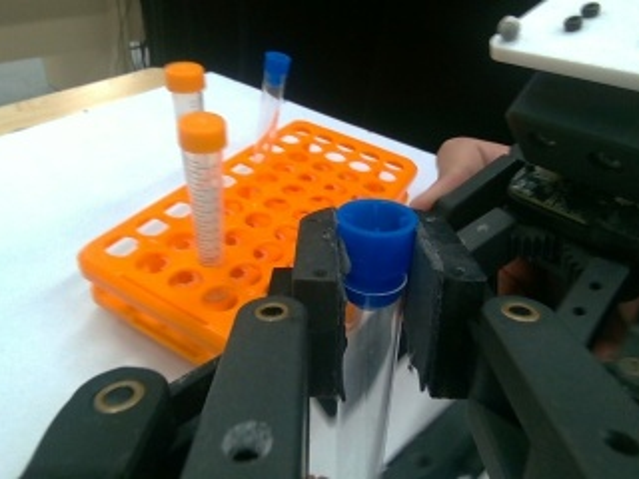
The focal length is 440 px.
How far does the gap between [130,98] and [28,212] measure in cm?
22.5

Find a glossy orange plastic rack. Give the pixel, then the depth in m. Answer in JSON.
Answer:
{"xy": [252, 248], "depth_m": 0.254}

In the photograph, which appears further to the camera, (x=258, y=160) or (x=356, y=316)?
(x=258, y=160)

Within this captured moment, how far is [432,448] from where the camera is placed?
104 mm

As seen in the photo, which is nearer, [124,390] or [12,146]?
[124,390]

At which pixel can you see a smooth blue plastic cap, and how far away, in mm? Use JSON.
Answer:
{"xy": [376, 240], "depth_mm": 96}

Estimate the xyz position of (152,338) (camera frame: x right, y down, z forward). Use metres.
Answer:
(-0.097, 0.058, 0.254)

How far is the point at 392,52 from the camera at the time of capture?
40.23 inches

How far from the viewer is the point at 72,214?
32.8cm

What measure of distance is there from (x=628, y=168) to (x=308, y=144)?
272mm

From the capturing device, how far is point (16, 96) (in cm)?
188.6

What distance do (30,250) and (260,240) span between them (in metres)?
0.16

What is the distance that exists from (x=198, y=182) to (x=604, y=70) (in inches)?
6.30

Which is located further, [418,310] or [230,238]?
[230,238]

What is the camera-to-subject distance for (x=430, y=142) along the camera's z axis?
1.06 m

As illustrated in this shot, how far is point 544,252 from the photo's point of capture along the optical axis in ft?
0.51

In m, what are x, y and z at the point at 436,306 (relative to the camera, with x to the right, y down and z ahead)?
(0.022, 0.012, 0.080)

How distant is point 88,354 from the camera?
240 mm

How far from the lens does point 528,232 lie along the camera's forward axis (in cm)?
15.6
